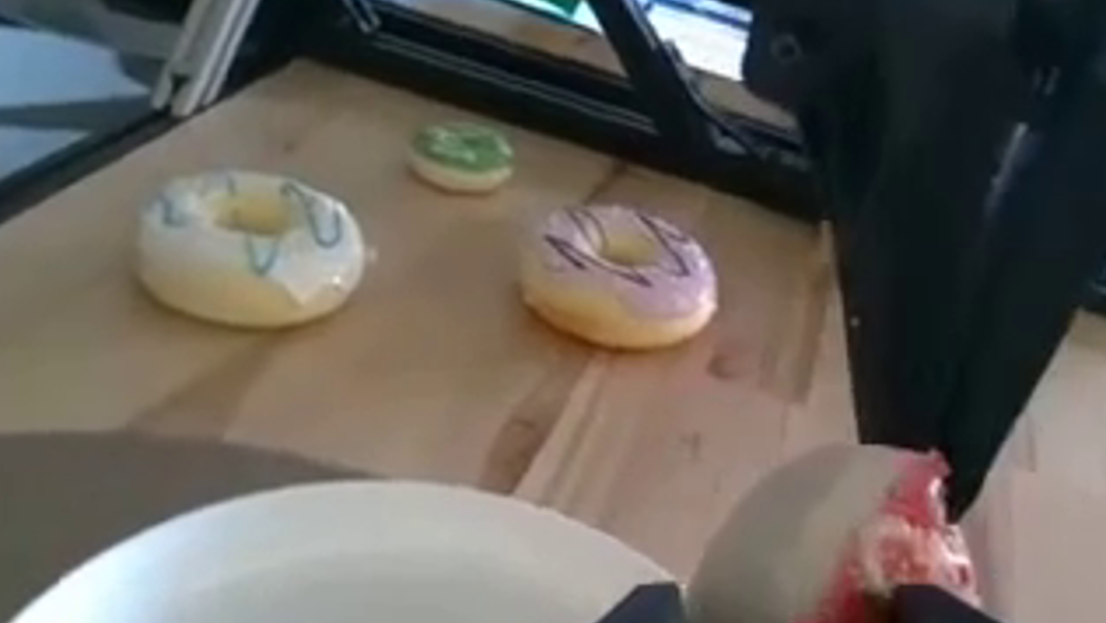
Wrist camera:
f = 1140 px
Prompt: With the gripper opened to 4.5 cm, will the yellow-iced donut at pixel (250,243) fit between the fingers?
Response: No.

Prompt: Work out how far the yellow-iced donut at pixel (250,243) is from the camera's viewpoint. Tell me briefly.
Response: Roughly 41 cm from the viewpoint.

